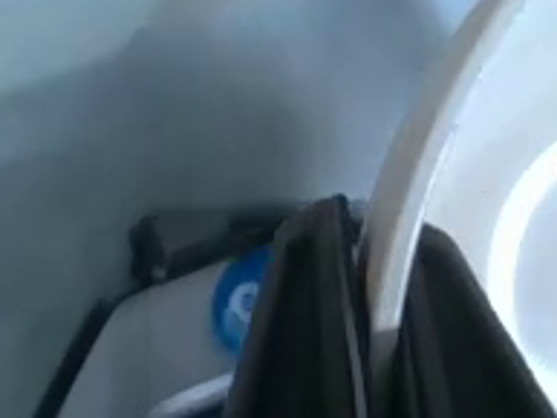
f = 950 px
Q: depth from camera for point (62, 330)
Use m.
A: It's about 0.904 m away.
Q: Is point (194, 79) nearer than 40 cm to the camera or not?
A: no
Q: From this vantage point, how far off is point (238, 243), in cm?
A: It's roughly 73.0 cm from the lens.
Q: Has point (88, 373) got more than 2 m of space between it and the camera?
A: no
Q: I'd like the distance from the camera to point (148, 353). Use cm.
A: Roughly 67.8 cm from the viewpoint.
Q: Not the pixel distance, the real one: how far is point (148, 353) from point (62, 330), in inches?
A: approx 10.0 in
